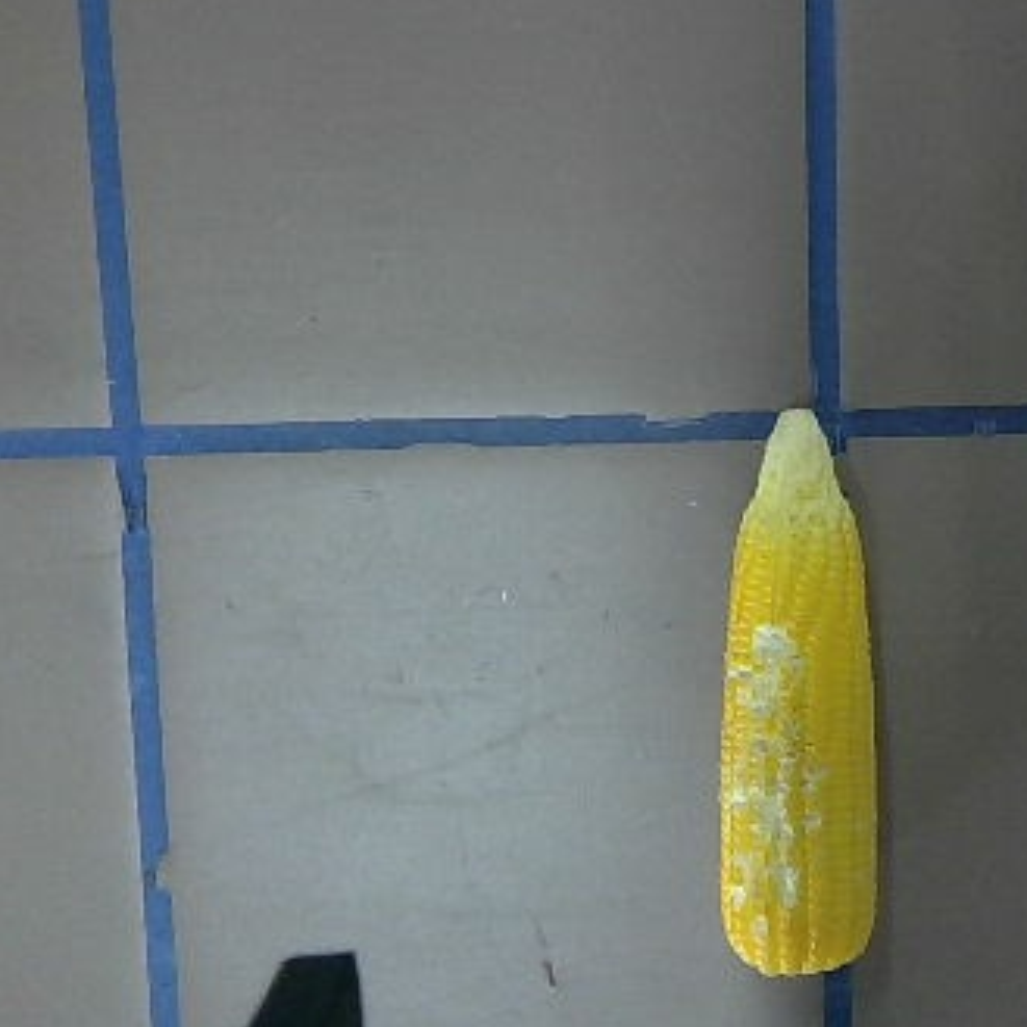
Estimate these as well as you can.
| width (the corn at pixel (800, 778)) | 0.05 m |
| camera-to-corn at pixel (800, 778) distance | 0.48 m |
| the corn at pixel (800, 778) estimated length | 0.19 m |
